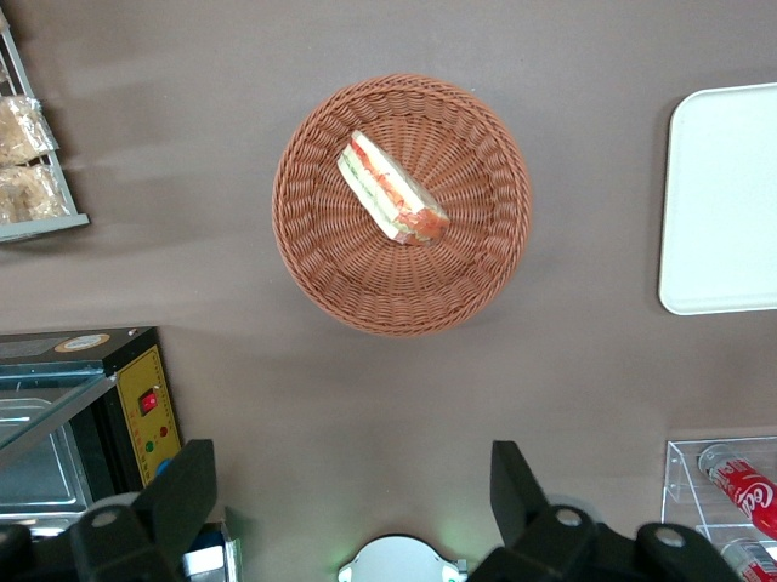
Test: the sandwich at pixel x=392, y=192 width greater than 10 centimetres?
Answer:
No
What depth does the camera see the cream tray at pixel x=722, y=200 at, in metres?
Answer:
0.561 metres
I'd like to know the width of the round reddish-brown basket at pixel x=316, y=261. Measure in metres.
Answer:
0.289 metres
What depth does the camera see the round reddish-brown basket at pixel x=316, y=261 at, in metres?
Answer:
0.584 metres
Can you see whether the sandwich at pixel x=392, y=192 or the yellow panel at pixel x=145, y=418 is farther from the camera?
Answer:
The yellow panel
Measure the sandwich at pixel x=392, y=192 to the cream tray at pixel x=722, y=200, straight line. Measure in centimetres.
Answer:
40.6 centimetres
